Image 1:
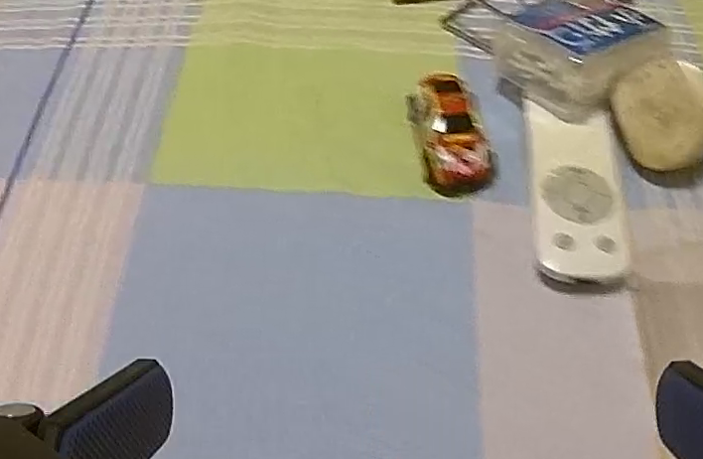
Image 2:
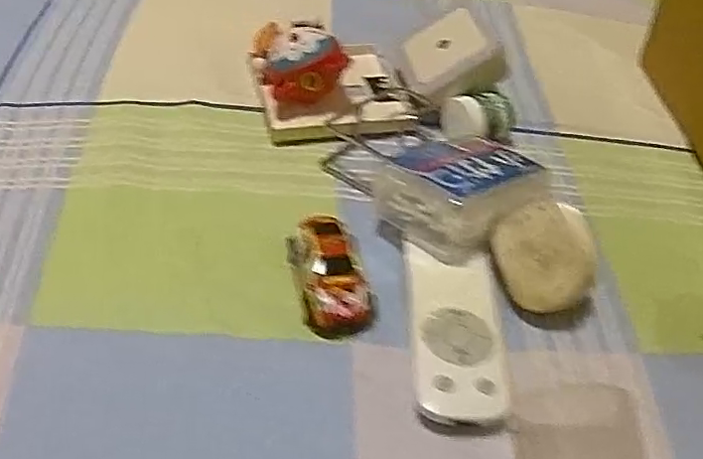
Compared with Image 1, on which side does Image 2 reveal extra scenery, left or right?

right

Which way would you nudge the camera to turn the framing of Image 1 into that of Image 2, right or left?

right

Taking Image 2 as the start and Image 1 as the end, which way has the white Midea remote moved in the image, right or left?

right

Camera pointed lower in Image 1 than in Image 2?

yes

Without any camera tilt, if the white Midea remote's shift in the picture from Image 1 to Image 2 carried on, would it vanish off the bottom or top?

bottom

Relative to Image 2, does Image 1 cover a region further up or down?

down

